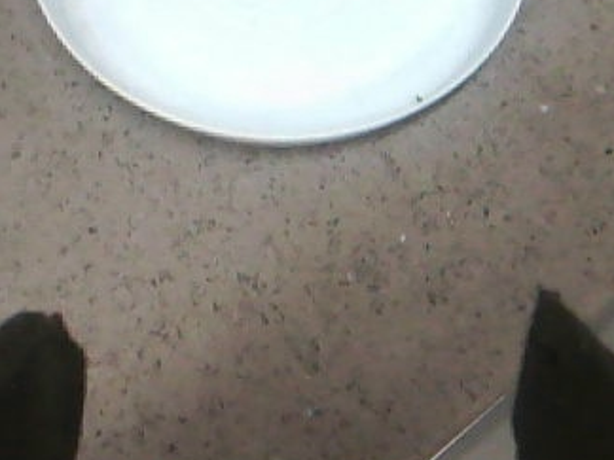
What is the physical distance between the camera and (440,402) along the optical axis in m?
0.291

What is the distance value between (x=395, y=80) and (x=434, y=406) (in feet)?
0.377

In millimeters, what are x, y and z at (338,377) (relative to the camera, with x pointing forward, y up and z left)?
(293, -46, -10)

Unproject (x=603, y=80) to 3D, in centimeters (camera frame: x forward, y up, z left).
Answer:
(34.0, 5.5, -10.9)

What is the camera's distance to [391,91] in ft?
1.073

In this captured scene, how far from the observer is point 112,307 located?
29.7 cm

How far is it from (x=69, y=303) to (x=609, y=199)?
0.184m

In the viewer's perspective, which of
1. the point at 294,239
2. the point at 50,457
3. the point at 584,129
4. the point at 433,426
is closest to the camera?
the point at 50,457

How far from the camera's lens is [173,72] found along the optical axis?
328mm

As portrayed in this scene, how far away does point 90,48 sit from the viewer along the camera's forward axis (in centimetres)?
32.2

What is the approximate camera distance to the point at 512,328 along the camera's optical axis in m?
0.301

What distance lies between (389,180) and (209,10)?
0.094 meters

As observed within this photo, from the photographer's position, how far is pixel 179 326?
0.972 feet

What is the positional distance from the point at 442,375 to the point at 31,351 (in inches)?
8.20

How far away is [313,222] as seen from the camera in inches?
12.29

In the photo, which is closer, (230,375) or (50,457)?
(50,457)

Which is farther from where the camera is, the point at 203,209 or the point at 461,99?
the point at 461,99

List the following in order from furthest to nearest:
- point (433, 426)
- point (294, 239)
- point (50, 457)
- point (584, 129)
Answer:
1. point (584, 129)
2. point (294, 239)
3. point (433, 426)
4. point (50, 457)

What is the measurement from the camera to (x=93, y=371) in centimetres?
29.0

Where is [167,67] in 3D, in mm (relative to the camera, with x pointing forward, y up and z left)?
(329, 58, 50)

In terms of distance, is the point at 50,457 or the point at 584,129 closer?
the point at 50,457

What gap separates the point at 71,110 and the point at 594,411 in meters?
0.260

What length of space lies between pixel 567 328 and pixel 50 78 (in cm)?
26.1
